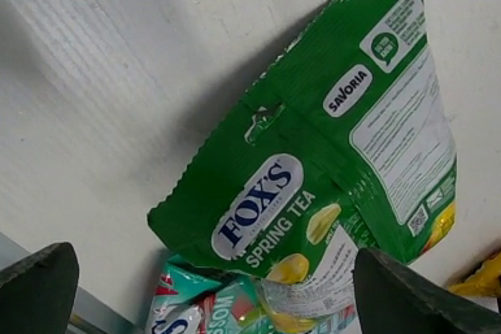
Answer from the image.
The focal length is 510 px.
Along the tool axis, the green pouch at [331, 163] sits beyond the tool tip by 4.3 centimeters.
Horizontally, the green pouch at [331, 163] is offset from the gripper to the right.
